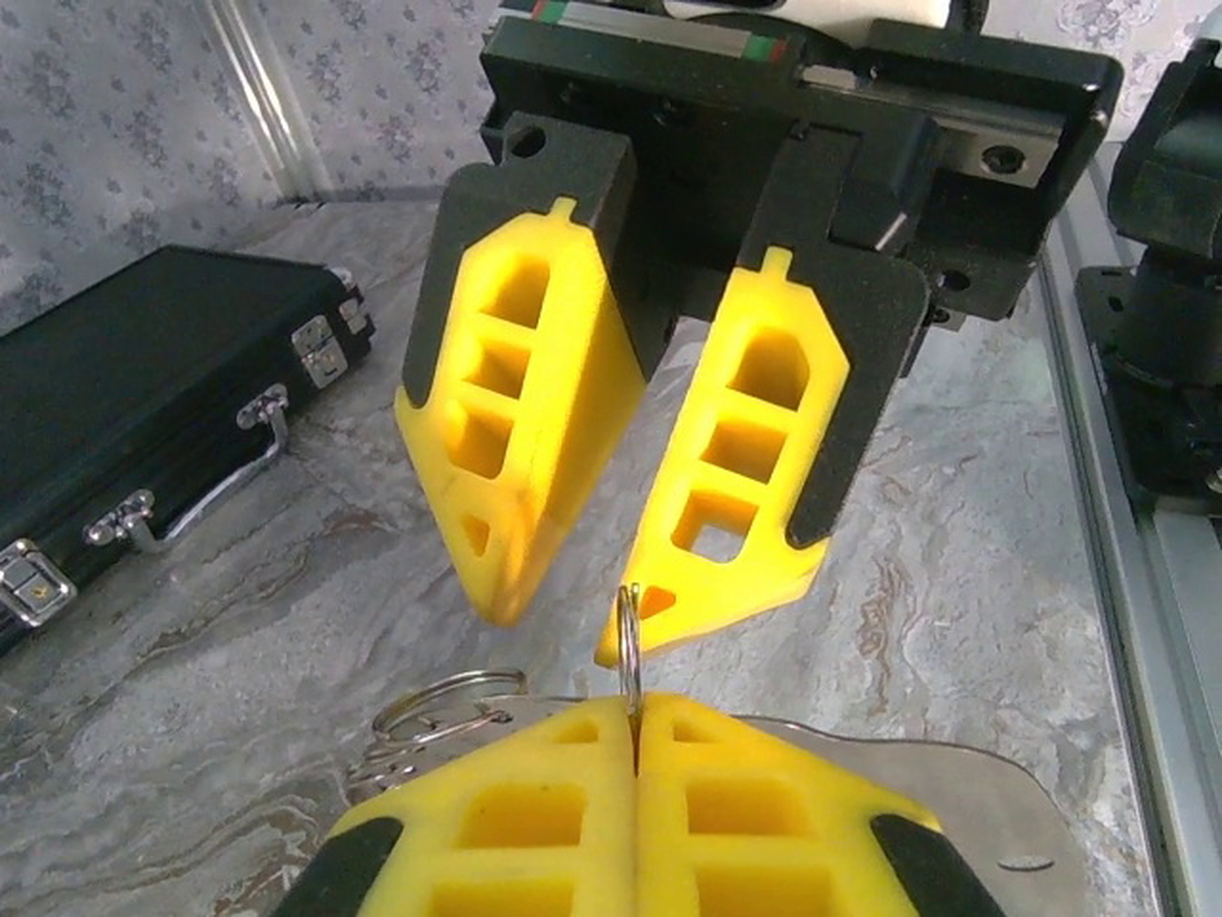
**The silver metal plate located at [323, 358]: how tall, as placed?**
5.3 cm

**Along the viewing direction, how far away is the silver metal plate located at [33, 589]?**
34.9 cm

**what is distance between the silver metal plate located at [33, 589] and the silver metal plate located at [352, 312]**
22.9 cm

